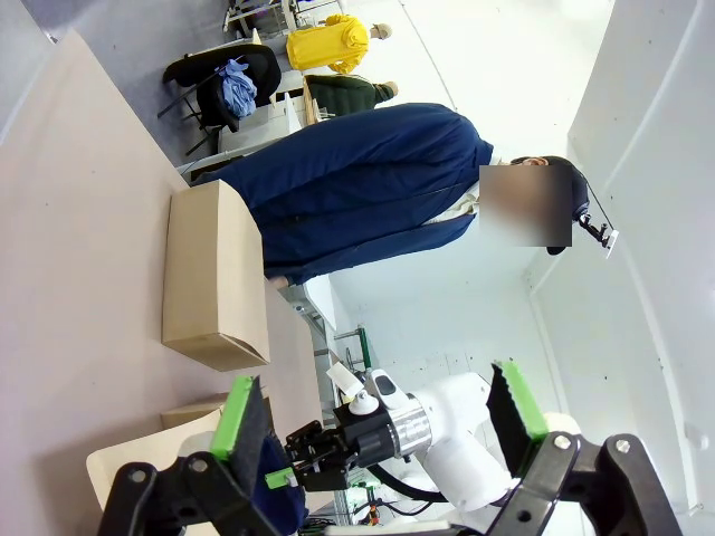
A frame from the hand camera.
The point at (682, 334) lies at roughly 194.9 centimetres from the camera.
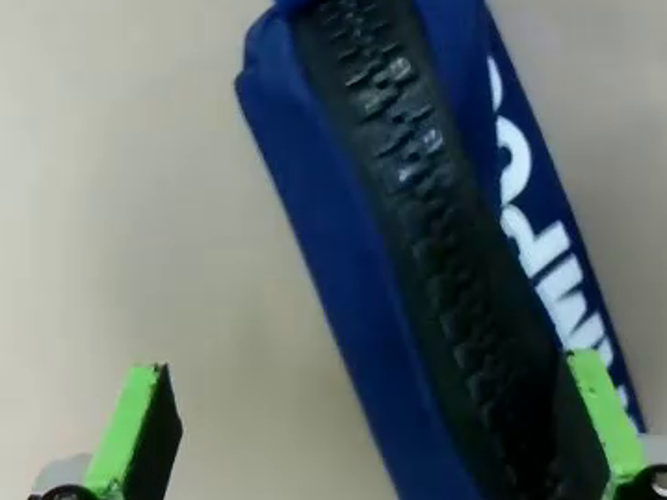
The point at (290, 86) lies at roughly 15.3 centimetres from the camera.
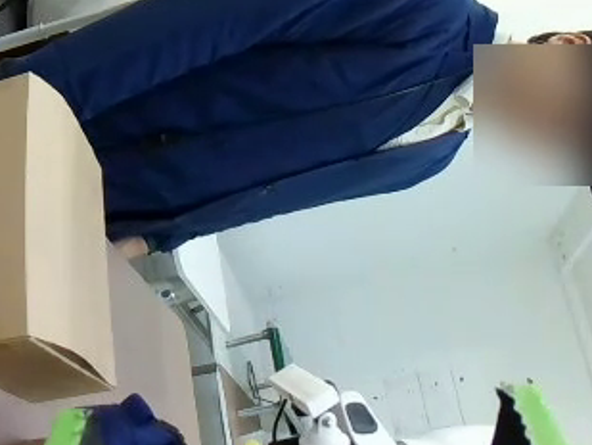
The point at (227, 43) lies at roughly 79.6 centimetres from the camera.
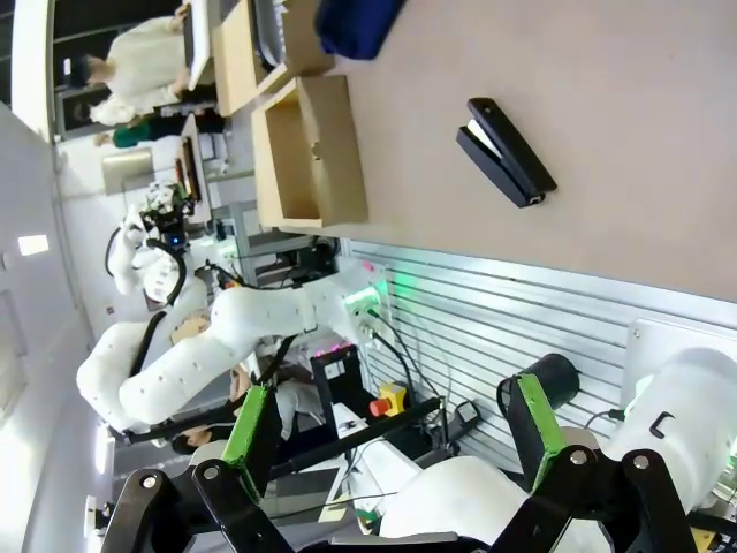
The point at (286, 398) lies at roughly 268.9 centimetres from the camera.
